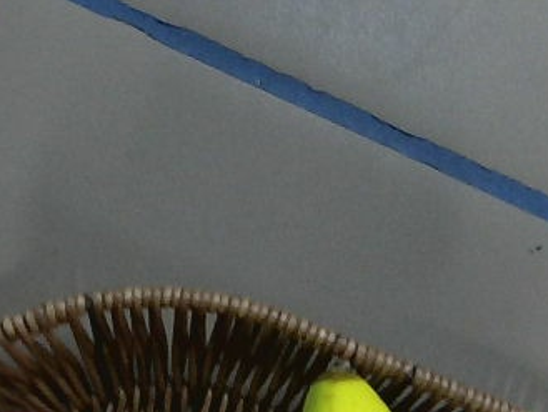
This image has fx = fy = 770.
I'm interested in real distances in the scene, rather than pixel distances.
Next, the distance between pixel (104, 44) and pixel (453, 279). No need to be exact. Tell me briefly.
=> Going straight from pixel (104, 44) to pixel (453, 279) covers 164 mm.
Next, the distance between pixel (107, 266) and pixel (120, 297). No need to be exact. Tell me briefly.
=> Going straight from pixel (107, 266) to pixel (120, 297) covers 47 mm.
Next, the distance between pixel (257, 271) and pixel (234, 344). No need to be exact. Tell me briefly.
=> Going straight from pixel (257, 271) to pixel (234, 344) covers 41 mm.
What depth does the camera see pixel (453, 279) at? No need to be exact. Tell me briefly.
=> The camera sees pixel (453, 279) at a depth of 305 mm.
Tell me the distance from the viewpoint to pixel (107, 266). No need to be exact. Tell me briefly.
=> The distance between the lens and pixel (107, 266) is 287 mm.
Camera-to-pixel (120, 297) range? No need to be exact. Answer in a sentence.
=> Relative to the camera, pixel (120, 297) sits at a depth of 242 mm.
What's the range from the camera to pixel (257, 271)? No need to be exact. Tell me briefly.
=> The z-distance from the camera to pixel (257, 271) is 295 mm.
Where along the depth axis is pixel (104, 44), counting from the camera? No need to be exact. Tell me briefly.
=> The camera sees pixel (104, 44) at a depth of 295 mm.
